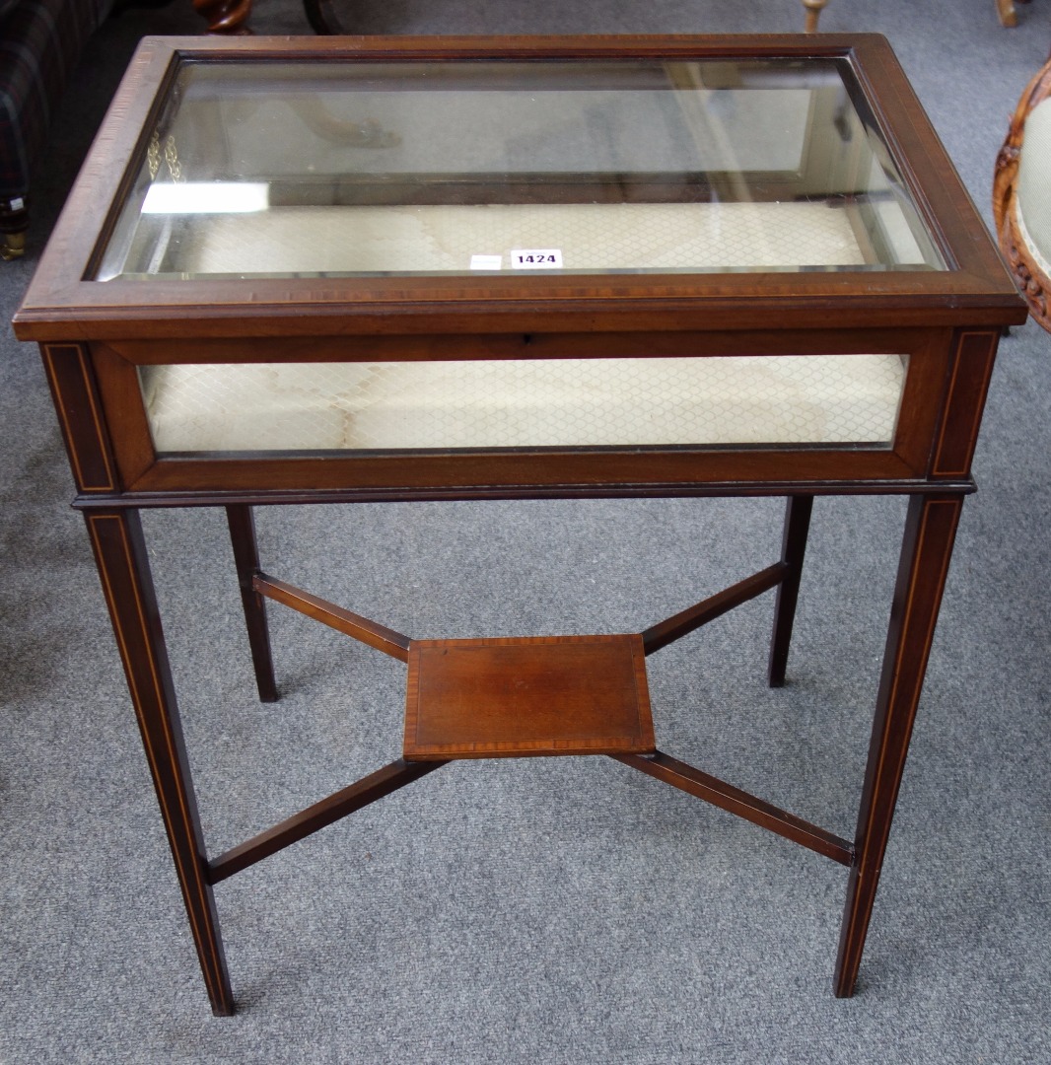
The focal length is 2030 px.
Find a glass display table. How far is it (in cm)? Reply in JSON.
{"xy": [516, 357], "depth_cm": 124.7}
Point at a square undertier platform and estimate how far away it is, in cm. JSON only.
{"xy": [526, 696], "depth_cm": 154.1}
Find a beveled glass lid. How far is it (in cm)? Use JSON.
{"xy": [516, 173], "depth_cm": 145.1}
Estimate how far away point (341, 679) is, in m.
1.892
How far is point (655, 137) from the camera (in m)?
1.463
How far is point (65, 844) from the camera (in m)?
1.719
